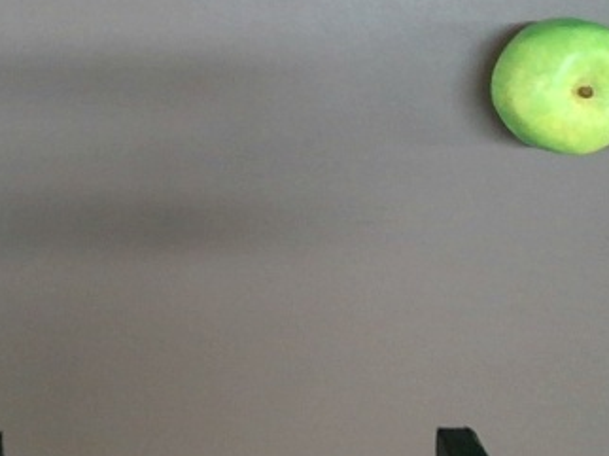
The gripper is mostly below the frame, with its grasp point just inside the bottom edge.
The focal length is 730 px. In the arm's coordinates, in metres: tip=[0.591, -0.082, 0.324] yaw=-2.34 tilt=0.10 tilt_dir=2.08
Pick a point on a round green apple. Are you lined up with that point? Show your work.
Round green apple: pixel (570, 74)
Going straight down, the gripper lands at: (261, 164)
Offset right in the image ≈ 0.175 m
Offset up in the image ≈ 0.062 m
Image right, in the arm's axes = (cos(yaw), sin(yaw)) = (cos(-2.34), sin(-2.34)) = (-0.696, -0.718)
Image up, in the arm's axes = (-sin(yaw), cos(yaw)) = (0.718, -0.696)
Move = offset right × image right + offset up × image up = 0.175 × (-0.696, -0.718) + 0.062 × (0.718, -0.696) = (-0.077, -0.169) m
Goal = tip + move = (0.591, -0.082) + (-0.077, -0.169) = (0.514, -0.251) m
Length of the move = √((-0.077)² + (-0.169)²) = 0.186 m
Lined up (within 0.02 m)? 0.186 ≥ 0.02, so no
